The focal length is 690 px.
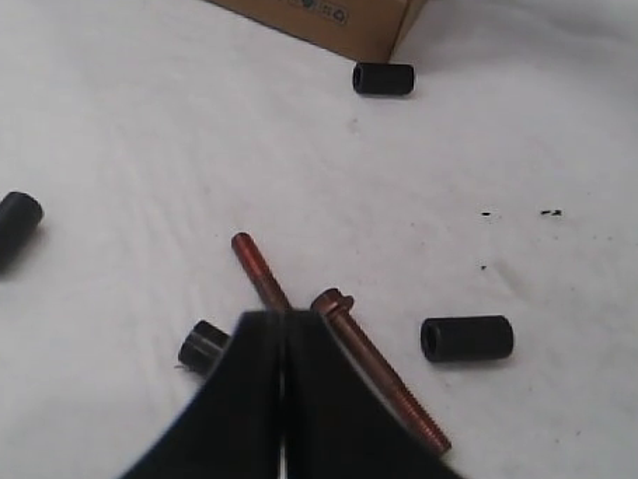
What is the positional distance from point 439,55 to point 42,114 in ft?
0.81

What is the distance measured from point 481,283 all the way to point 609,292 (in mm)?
61

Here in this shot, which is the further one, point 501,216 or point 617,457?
point 501,216

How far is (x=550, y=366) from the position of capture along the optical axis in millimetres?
298

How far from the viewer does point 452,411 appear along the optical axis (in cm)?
27.4

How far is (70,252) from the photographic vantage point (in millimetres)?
282

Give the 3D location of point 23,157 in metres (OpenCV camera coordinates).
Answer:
(-0.136, -0.037, 0.309)

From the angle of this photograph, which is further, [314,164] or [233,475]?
[314,164]

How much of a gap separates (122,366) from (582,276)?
0.694ft

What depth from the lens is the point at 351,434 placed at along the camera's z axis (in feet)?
0.27

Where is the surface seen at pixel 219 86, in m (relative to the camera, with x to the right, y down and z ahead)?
(-0.055, -0.085, 0.373)

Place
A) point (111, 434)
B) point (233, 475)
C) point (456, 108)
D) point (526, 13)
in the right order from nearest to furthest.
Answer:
point (233, 475)
point (111, 434)
point (456, 108)
point (526, 13)

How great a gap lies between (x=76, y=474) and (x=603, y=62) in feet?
1.35

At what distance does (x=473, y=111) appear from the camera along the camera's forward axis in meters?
0.41

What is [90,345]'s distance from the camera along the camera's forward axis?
258mm

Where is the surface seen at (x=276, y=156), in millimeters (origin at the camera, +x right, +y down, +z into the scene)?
(-21, -42, 345)

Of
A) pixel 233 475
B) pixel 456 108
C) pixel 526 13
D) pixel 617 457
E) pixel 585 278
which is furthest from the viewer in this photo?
pixel 526 13

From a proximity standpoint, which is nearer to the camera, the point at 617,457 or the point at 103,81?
the point at 617,457

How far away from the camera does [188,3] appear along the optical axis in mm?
419

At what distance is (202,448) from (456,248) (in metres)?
0.27

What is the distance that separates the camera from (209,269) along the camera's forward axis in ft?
0.96

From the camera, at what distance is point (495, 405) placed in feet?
0.92

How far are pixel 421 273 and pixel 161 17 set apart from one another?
0.733ft
